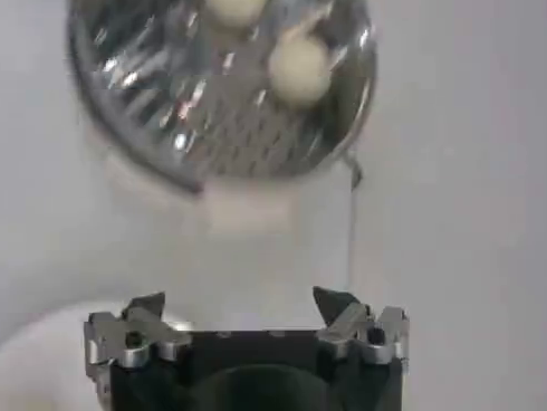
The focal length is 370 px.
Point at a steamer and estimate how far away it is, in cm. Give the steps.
Pixel: (201, 113)
Endpoints: (80, 96), (372, 96)
Apparent size = 372 − 80 = 292 px
True size ≈ 27.3 cm
Depth = focal length × true size / apparent size = 370 × 27.3 / 292 = 34.6 cm
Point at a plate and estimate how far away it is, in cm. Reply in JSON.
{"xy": [10, 370], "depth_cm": 38.4}
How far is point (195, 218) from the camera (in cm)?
50.2
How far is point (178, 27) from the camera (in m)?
0.372
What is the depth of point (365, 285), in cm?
57.5
